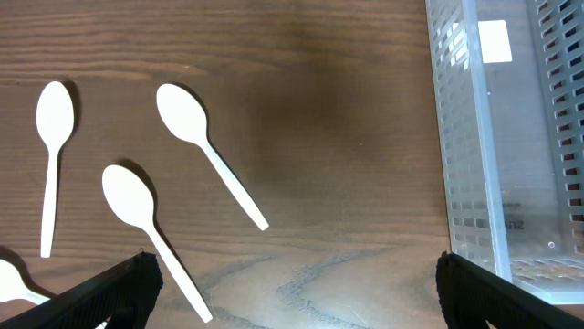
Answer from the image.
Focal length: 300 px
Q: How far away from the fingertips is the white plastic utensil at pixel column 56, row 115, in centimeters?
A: roughly 32.2 centimeters
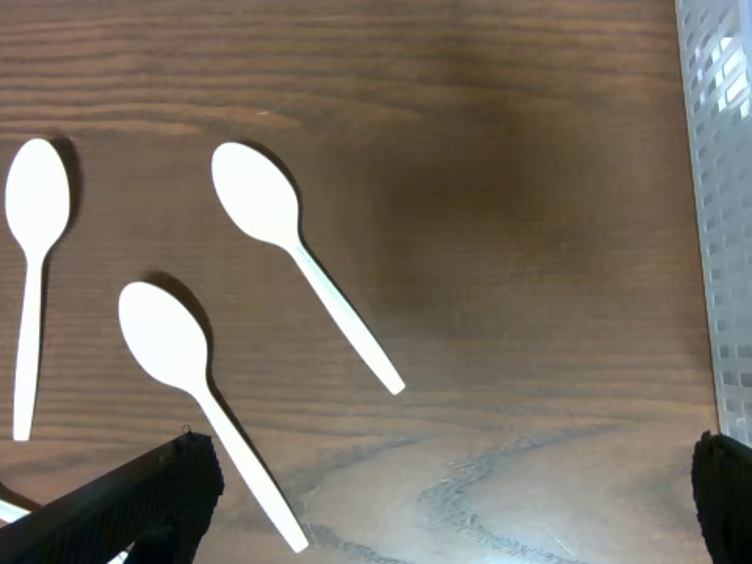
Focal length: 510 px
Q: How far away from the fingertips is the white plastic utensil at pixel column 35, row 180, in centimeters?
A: roughly 32.7 centimeters
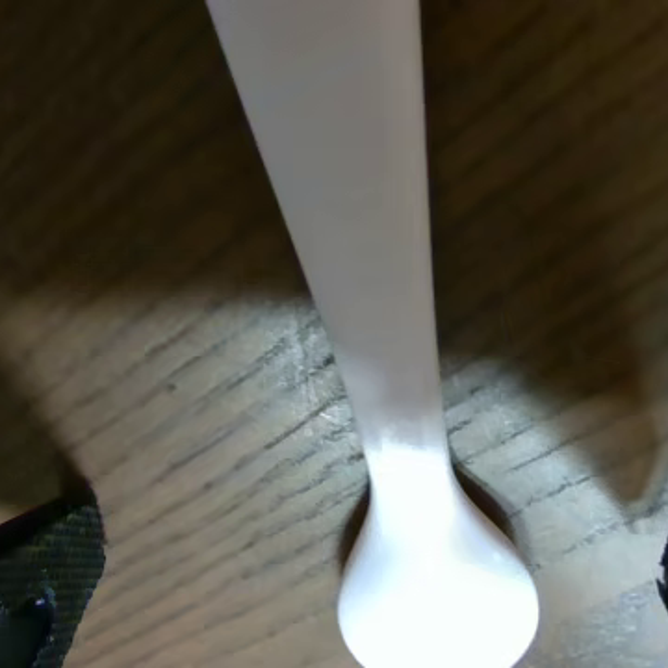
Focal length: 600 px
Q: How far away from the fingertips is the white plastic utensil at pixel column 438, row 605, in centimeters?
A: roughly 1.7 centimeters
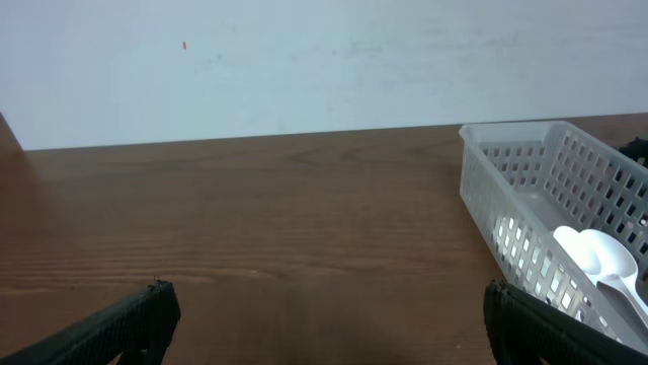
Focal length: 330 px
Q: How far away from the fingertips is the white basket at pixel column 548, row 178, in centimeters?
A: roughly 41.6 centimeters
